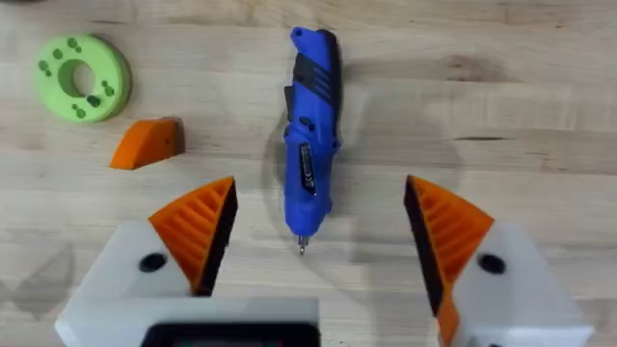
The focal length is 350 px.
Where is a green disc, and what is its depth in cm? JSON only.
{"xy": [71, 51], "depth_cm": 34.7}
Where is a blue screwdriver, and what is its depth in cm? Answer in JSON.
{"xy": [313, 94], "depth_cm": 33.1}
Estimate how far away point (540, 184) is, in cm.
37.7
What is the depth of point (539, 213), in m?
0.38
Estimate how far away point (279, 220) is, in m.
0.39
